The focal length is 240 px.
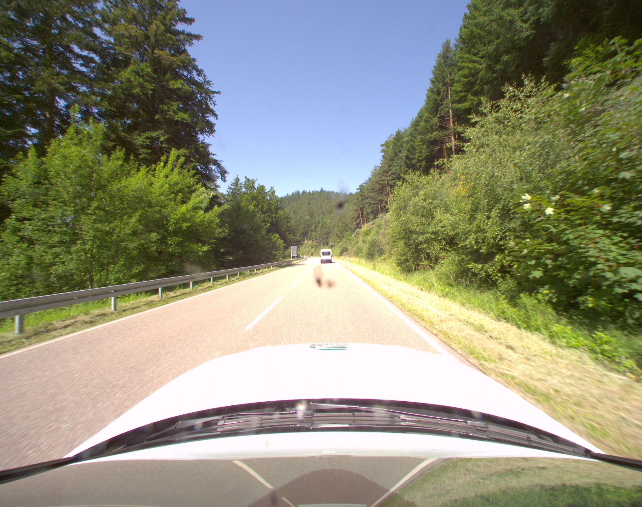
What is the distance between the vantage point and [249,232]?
90.5 ft

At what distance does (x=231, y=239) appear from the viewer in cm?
2856

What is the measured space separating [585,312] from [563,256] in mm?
1182

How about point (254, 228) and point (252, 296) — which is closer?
point (252, 296)

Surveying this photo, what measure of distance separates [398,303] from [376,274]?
1032cm

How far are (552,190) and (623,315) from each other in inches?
111

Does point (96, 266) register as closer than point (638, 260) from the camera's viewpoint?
No

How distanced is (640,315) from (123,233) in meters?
17.0

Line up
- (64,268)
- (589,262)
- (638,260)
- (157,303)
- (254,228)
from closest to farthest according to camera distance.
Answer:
(638,260), (589,262), (157,303), (64,268), (254,228)

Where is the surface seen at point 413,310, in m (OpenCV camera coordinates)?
(2.31, 1.53, 6.32)

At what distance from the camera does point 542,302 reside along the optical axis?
5.53 metres

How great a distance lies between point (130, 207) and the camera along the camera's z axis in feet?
35.2

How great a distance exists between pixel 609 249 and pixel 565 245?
64 centimetres

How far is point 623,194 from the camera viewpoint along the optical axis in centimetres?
452

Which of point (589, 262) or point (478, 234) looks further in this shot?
point (478, 234)

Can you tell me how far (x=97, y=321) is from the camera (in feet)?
19.4

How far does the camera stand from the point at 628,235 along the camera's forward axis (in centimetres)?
462

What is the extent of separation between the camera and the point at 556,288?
16.9 ft

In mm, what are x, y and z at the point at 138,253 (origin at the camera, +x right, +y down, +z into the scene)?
(-10652, 85, 13670)

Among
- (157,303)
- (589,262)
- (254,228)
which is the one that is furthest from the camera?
(254,228)

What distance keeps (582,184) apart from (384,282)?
7873 millimetres

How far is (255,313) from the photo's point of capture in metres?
6.40

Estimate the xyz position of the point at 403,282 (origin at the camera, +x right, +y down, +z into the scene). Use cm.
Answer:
(405, 157, 1244)
